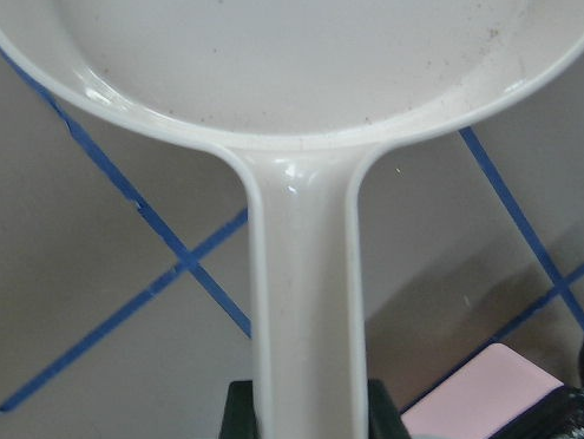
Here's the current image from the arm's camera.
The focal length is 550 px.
What depth does the camera see the point at (x=128, y=367) at? -> Approx. 16.7 inches
Is the point at (x=316, y=365) less than 10 inches away from where the picture was taken? Reply YES or NO. -> YES
Check which of the point at (x=485, y=306) and the point at (x=284, y=272) is farther from the camera. -> The point at (x=485, y=306)
How far away does the point at (x=268, y=286) sit from the point where this was shot? -> Approx. 5.5 inches
At what distance from the camera does the point at (x=91, y=208) appear? -> Approx. 15.4 inches
is the point at (x=41, y=280) closer than 20 inches to the camera
Reply YES or NO. -> YES
